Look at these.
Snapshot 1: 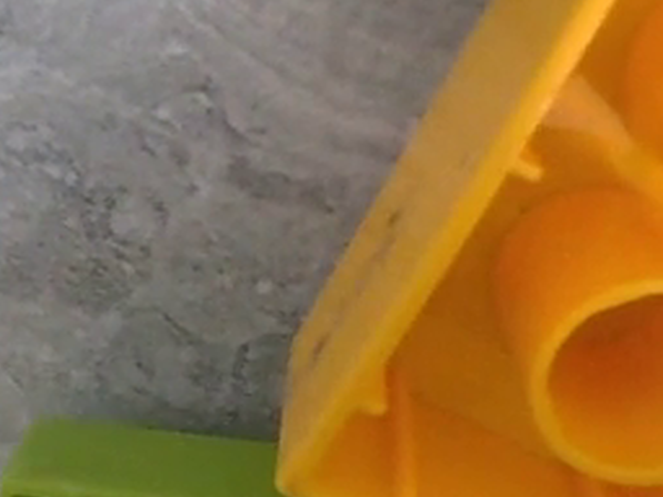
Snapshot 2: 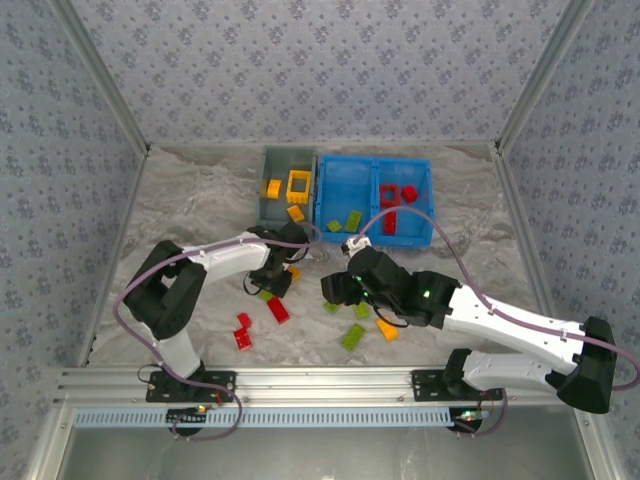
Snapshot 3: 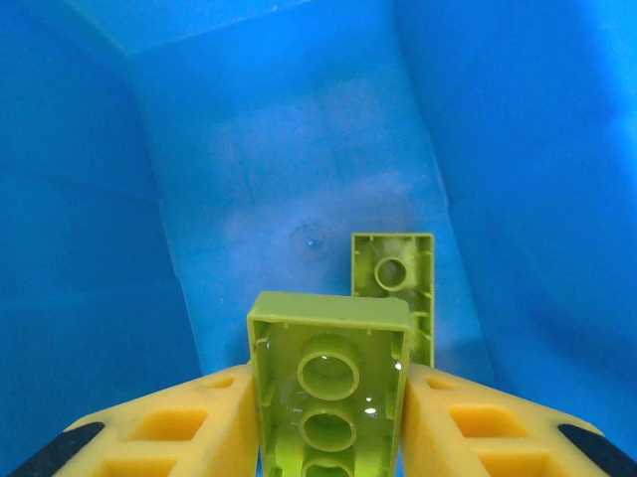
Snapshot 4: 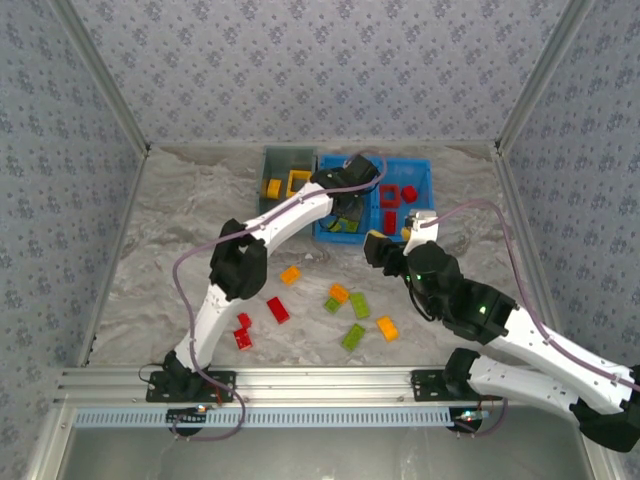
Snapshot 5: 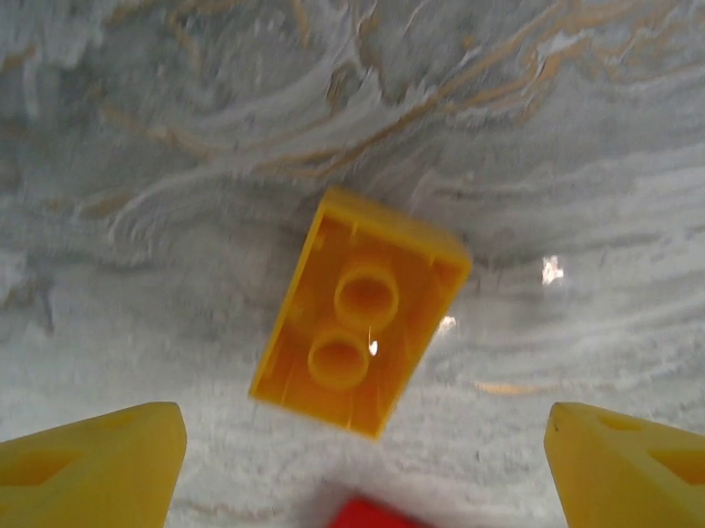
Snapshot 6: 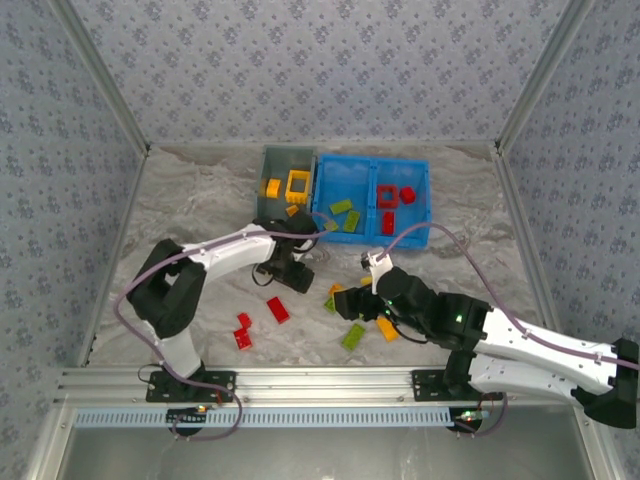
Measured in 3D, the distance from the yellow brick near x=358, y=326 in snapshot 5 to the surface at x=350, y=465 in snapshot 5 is 6 cm.
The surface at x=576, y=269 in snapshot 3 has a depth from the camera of 9 cm.
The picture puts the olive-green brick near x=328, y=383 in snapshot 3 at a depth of 8 cm.
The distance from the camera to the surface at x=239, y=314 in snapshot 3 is 17 cm.
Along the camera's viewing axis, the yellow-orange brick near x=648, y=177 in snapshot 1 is 7 cm out.
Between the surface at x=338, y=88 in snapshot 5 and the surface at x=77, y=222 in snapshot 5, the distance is 7 cm.
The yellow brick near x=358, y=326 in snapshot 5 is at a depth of 9 cm.
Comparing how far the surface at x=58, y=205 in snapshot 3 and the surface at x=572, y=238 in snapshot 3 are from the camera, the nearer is the surface at x=572, y=238 in snapshot 3.
